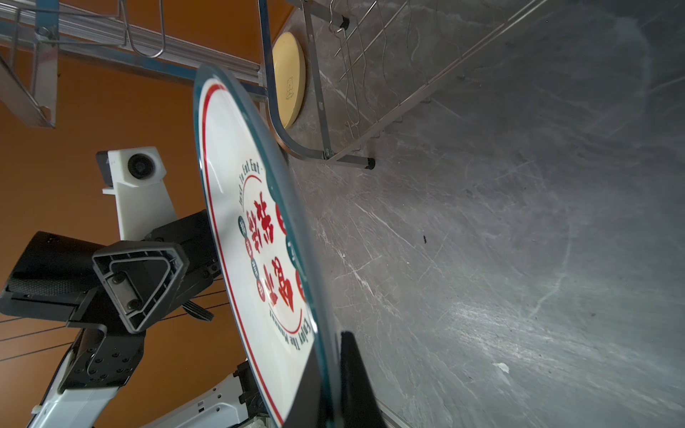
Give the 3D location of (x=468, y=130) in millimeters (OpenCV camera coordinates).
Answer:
(137, -73, 243)

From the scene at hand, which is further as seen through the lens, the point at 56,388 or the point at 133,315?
the point at 56,388

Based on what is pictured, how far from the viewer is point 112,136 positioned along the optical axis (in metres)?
0.610

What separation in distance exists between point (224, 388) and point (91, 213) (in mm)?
517

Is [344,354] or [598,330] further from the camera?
[598,330]

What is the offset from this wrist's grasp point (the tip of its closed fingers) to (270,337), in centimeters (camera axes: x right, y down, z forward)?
(-4.6, 3.9, 8.2)

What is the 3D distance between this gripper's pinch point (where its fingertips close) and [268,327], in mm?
103

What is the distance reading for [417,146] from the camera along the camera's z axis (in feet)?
0.960

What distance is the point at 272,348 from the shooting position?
0.568 ft

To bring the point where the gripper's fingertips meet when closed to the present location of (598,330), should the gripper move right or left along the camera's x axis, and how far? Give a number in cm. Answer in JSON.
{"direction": "right", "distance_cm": 19.3}

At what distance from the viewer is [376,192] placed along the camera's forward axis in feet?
1.153

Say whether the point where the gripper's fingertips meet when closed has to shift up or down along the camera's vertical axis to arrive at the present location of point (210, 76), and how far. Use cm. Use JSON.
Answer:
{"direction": "up", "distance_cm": 11.0}

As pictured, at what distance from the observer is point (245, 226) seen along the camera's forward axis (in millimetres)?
180

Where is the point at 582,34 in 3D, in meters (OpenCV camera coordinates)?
(0.182, -0.119, 0.176)

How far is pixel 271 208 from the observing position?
128mm

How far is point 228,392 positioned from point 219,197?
0.406 metres

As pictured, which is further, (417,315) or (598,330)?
(417,315)

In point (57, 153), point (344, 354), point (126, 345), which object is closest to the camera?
point (344, 354)

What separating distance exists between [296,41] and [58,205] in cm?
65.1

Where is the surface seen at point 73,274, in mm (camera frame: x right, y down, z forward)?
(-246, 60, 227)

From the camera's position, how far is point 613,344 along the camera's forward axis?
169 mm

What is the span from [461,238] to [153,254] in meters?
0.275

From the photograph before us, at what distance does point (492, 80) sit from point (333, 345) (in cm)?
26.1

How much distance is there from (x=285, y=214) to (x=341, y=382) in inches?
1.94

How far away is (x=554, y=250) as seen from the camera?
192 millimetres

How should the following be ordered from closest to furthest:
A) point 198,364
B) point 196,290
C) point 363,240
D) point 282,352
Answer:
point 282,352, point 196,290, point 363,240, point 198,364

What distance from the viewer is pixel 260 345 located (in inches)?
7.29
